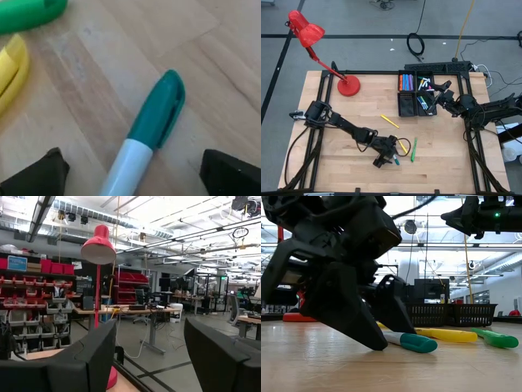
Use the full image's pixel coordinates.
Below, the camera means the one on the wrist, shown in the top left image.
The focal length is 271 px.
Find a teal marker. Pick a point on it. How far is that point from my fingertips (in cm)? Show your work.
Where the fingertips would meet: pixel (132, 160), depth ~ 11.0 cm
Teal marker: pixel (134, 164), depth ~ 10.2 cm
Forward = object depth - fingertip depth = 10.2 - 11.0 = -0.8 cm
Right of the fingertips ~ 0.0 cm
Down from the fingertips ~ 0.0 cm
Total distance = sqrt(forward**2 + right**2 + down**2) = sqrt((-0.8)**2 + 0.0**2 + 0.0**2) = 0.8 cm
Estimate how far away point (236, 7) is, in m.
0.14
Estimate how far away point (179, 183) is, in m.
0.11
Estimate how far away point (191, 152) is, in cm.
11.6
